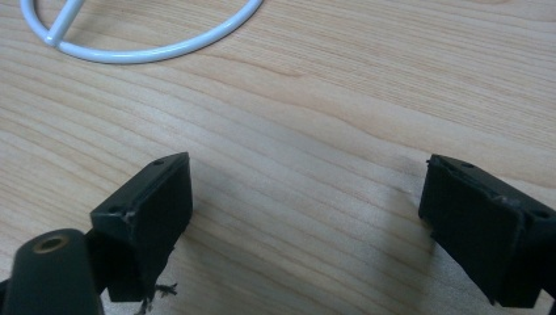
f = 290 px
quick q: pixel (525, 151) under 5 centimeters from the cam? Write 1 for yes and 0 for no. 0
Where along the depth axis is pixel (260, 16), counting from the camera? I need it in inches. 6.8
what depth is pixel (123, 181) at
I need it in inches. 5.4
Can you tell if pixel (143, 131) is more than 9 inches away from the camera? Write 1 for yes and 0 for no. 0
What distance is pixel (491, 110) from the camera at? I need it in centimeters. 14.3
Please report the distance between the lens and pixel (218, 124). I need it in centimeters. 14.6
